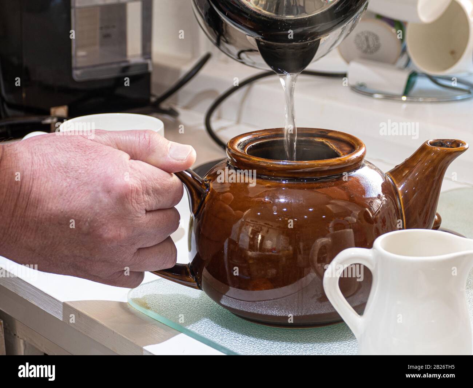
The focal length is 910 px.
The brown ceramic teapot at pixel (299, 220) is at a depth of 21 in.
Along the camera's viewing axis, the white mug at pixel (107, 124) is 28 in out.
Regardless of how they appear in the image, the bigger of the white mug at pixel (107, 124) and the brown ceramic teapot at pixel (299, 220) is the brown ceramic teapot.
